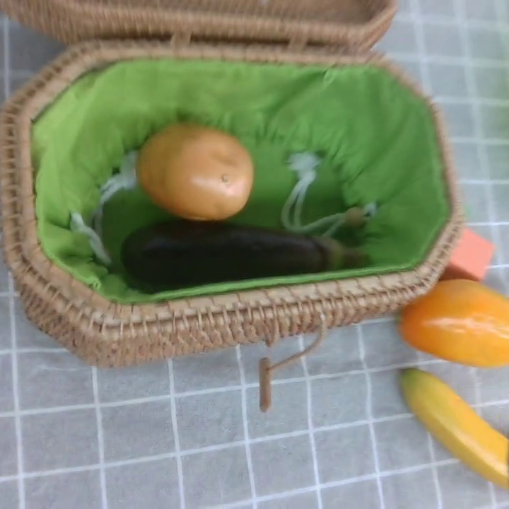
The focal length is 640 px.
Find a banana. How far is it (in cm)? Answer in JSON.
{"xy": [455, 425], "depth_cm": 47.7}
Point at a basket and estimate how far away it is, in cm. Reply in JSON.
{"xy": [116, 334], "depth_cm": 32.9}
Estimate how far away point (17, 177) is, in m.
0.32
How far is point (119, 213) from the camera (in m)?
0.44
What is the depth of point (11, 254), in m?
0.32
